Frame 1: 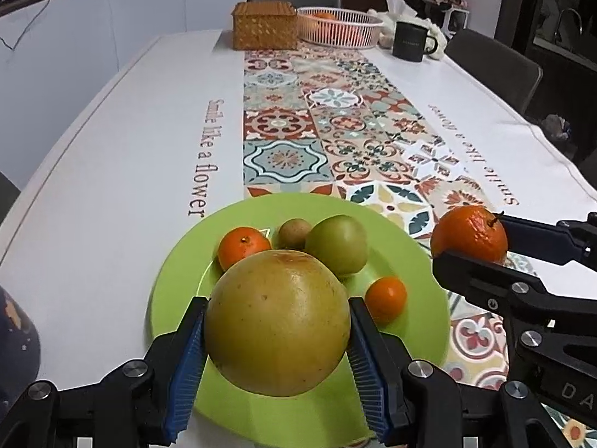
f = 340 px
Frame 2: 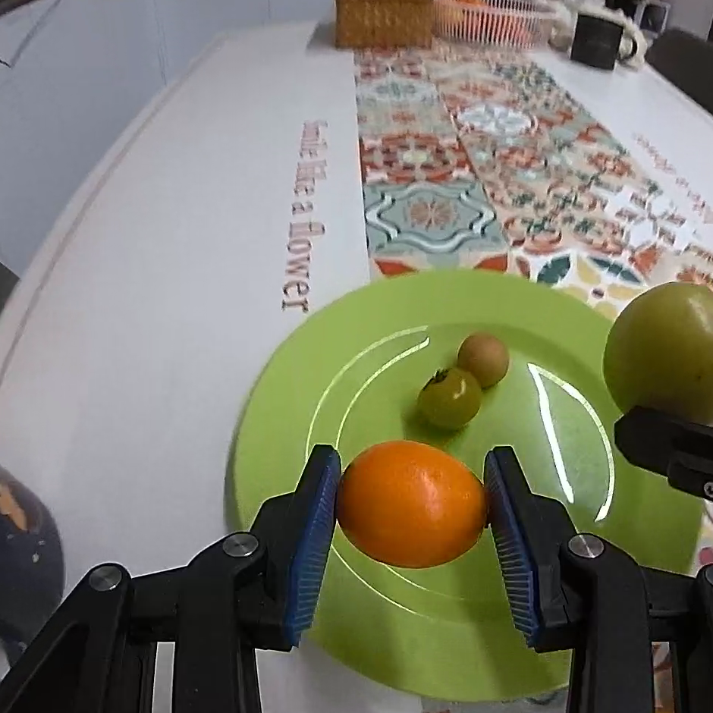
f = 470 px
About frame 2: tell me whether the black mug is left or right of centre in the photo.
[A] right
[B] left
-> A
